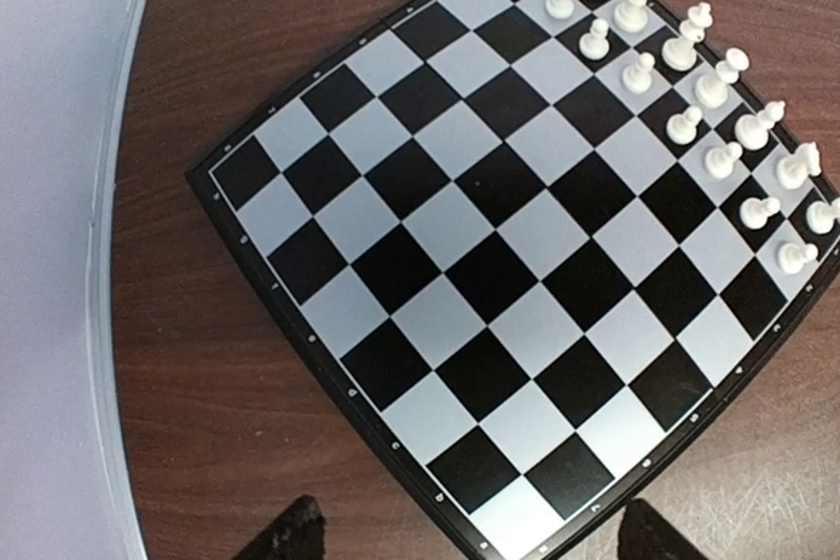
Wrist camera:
Input: How far is the tiny white plastic chessmen at column 822, row 214 from where the fingertips are?
A) 9.4in
B) 20.6in
Output: A
